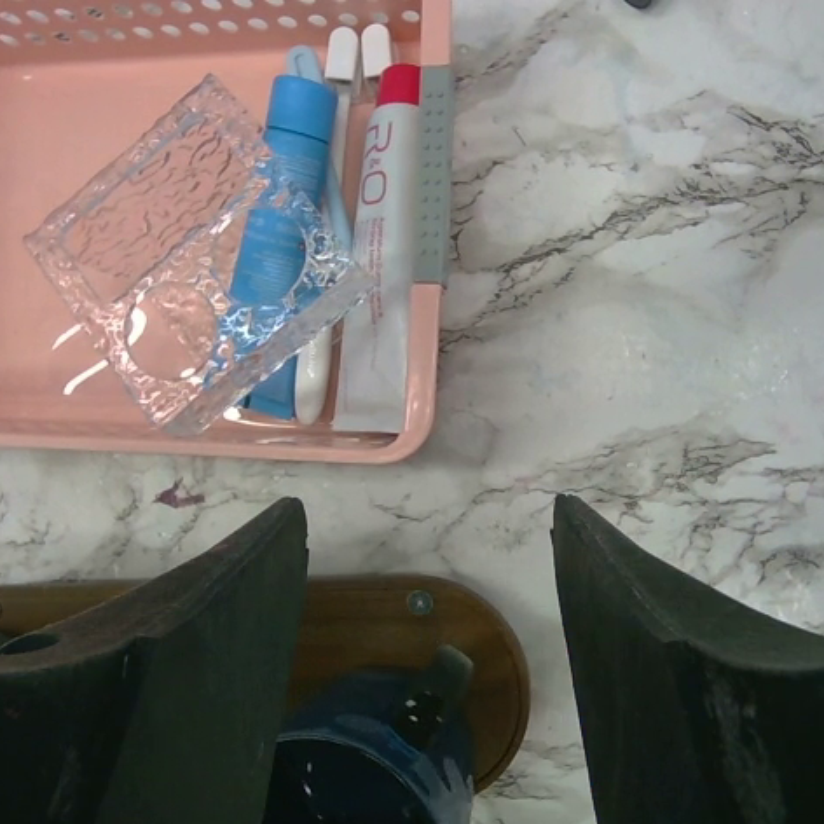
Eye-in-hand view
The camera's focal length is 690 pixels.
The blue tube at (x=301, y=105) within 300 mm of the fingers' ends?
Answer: yes
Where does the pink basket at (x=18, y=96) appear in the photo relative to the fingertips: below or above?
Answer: above
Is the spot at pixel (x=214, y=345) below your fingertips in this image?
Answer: no
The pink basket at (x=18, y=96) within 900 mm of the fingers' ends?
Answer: yes
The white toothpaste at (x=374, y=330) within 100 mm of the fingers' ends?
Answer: no
